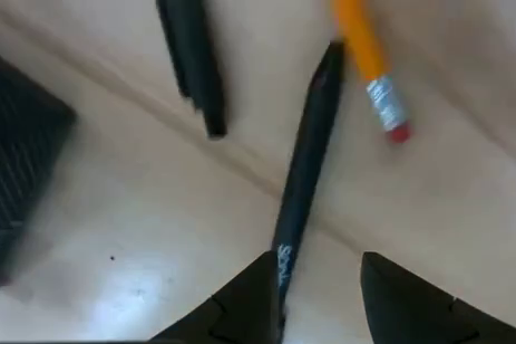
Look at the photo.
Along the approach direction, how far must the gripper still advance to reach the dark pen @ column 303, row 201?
0.018 m
